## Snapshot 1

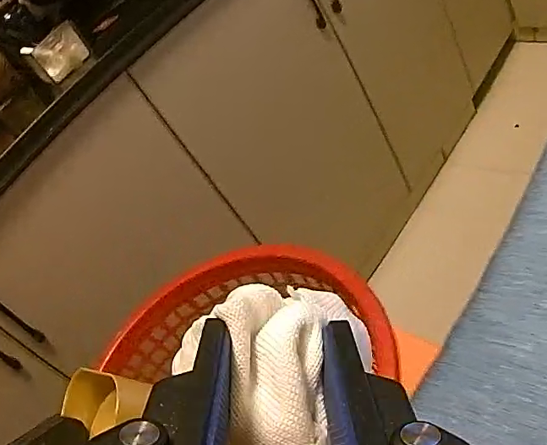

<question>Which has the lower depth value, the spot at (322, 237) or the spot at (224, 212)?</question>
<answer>The spot at (224, 212)</answer>
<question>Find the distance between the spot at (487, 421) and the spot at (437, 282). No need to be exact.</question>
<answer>0.96 meters</answer>
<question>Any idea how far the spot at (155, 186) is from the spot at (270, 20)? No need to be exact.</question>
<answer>0.34 meters</answer>
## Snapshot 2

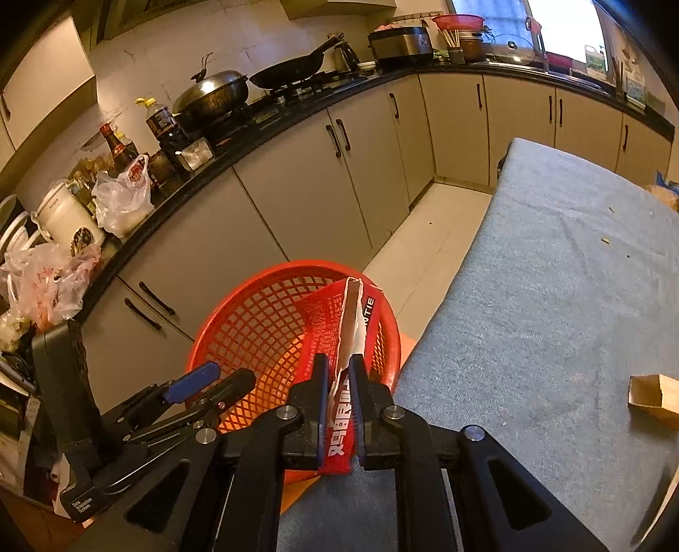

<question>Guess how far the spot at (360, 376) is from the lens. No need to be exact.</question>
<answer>0.10 meters</answer>
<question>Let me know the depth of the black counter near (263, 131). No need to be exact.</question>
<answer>0.58 meters</answer>
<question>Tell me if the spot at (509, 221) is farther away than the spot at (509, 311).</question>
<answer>Yes</answer>
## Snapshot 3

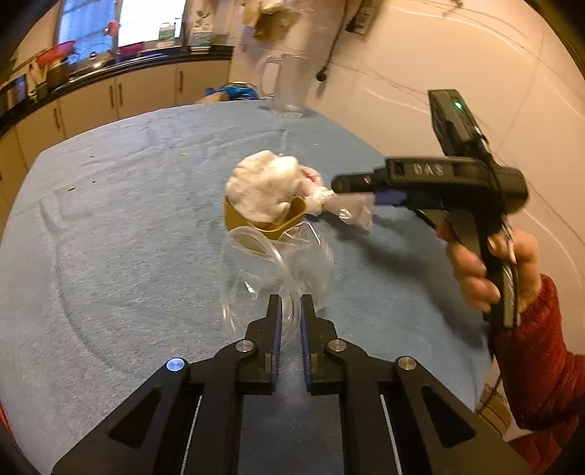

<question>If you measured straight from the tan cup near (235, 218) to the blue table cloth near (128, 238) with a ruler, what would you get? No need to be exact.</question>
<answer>0.11 meters</answer>
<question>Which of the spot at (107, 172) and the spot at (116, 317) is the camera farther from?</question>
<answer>The spot at (107, 172)</answer>
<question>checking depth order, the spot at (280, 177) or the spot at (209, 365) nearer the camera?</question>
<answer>The spot at (209, 365)</answer>
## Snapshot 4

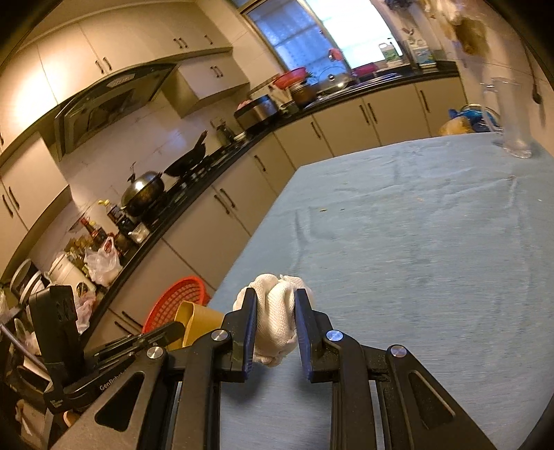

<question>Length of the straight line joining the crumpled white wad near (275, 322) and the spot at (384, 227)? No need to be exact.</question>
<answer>0.22 meters</answer>
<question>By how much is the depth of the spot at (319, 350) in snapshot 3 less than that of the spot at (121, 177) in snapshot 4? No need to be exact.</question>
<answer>1.00 meters</answer>
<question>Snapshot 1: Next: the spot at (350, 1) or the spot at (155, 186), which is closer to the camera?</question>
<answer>The spot at (155, 186)</answer>
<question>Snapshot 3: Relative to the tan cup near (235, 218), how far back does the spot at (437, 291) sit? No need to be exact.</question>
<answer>0.03 meters</answer>
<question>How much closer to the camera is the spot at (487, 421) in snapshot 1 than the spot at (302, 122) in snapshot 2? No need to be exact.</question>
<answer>0.46 meters</answer>
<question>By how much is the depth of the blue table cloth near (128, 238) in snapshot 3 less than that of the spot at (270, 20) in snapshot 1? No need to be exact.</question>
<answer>0.66 meters</answer>
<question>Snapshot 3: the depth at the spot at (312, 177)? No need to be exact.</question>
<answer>0.23 meters</answer>
